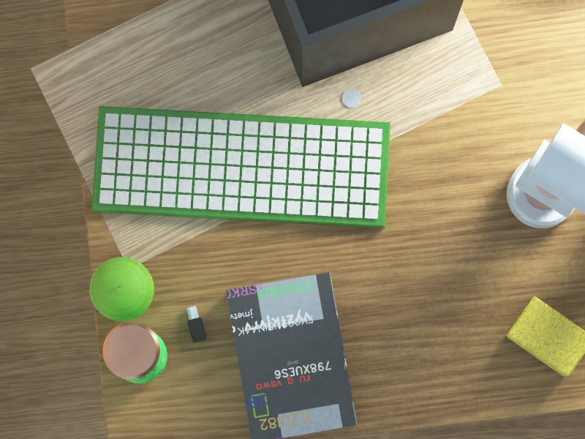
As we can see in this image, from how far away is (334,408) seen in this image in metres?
2.176

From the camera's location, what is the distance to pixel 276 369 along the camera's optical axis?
2.183m

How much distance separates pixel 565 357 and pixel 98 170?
608 mm

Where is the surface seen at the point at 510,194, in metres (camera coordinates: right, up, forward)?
(0.263, 0.030, 2.211)

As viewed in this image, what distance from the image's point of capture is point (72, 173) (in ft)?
9.577

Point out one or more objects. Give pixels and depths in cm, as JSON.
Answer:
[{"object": "can", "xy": [134, 353], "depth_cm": 209.8}, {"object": "sponge", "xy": [548, 336], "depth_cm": 218.6}]

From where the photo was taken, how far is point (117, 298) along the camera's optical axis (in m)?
2.159

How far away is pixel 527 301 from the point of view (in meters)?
2.226

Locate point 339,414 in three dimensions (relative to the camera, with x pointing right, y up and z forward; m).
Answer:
(0.056, -0.232, 2.175)

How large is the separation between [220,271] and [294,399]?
183 mm

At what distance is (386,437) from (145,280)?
806 millimetres

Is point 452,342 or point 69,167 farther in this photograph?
point 69,167

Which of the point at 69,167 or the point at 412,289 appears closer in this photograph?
the point at 412,289

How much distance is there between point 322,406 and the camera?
2.177 metres

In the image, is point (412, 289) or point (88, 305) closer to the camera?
point (412, 289)

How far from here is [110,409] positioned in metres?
2.211

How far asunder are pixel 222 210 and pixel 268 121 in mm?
122

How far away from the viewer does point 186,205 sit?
2226mm
